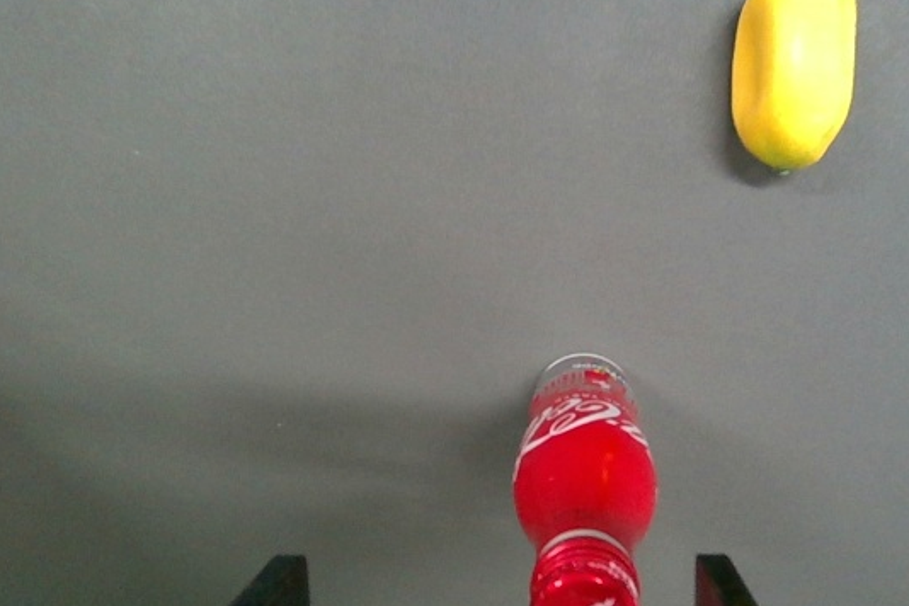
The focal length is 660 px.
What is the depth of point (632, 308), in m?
0.332
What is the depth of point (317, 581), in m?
0.371
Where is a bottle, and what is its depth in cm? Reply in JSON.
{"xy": [583, 474], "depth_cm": 20.5}
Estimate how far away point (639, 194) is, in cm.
32.0
